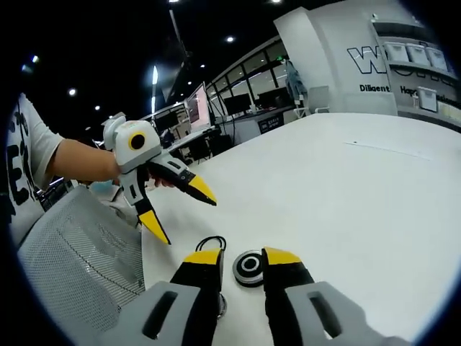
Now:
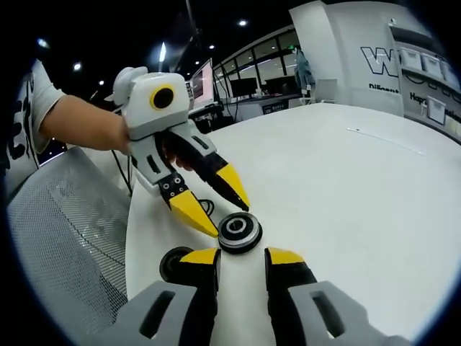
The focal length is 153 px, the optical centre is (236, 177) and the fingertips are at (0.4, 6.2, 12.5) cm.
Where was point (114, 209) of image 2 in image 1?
[126, 244]
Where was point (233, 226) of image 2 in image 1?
[247, 265]
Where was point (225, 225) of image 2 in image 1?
[240, 263]
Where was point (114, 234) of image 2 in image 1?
[130, 268]
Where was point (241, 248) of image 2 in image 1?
[256, 283]
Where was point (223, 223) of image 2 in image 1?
[238, 261]
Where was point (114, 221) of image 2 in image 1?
[128, 256]
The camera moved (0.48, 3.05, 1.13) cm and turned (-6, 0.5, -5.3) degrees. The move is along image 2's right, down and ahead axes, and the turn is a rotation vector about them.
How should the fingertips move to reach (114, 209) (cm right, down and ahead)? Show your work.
In image 1: (126, 244)
Lens distortion: too large to triangulate
Estimated depth ≈ 22.3 cm
Right of the camera ≈ -23.6 cm
Down from the camera ≈ 6.1 cm
From the fingertips = (right, down, depth) - fingertips = (-23.6, 6.1, 22.3) - (0.4, 6.2, 12.5) = (-24.0, -0.1, 9.8) cm
Between the fingers? no
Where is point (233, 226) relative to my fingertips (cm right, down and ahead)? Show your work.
In image 1: (247, 265)
Lens distortion: too large to triangulate
Estimated depth ≈ 14.2 cm
Right of the camera ≈ -0.3 cm
Down from the camera ≈ 4.7 cm
From the fingertips = (right, down, depth) - fingertips = (-0.3, 4.7, 14.2) - (0.4, 6.2, 12.5) = (-0.7, -1.5, 1.7) cm
Between the fingers? no
